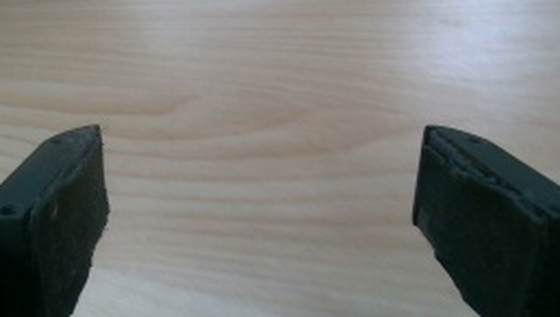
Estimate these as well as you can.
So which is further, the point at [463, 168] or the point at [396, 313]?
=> The point at [396, 313] is farther.
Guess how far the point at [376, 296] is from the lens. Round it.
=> I'd say 14 centimetres.
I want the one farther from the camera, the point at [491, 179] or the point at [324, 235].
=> The more distant is the point at [324, 235].
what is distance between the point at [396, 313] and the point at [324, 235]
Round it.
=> About 3 centimetres, straight-line.
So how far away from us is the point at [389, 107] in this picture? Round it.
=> The point at [389, 107] sits about 19 centimetres away.
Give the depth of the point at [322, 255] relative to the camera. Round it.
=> Roughly 15 centimetres from the viewpoint.
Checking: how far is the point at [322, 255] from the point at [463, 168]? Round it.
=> It's about 7 centimetres.
